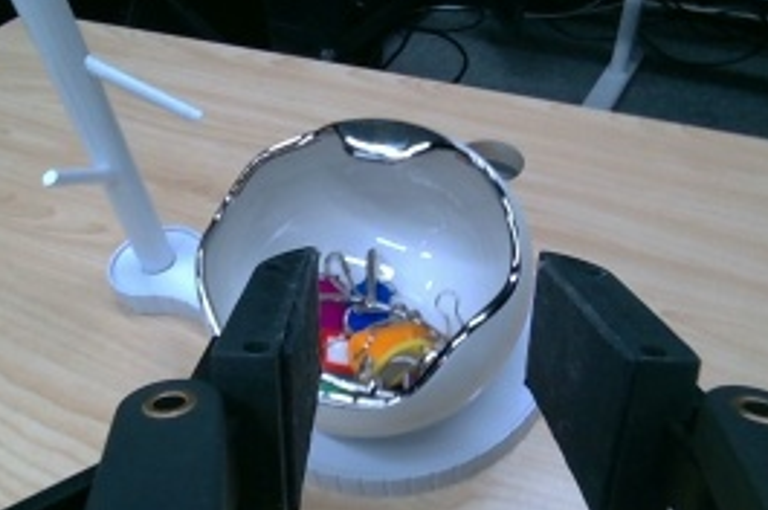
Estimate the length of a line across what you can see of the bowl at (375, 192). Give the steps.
Physical size ≈ 13.5 cm
Edges: (256, 157), (490, 378)
Apparent size = √((490 − 256)² + (378 − 157)²) = 322 px
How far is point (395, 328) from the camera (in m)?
0.280
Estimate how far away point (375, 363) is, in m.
0.253
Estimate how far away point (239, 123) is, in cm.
48.4
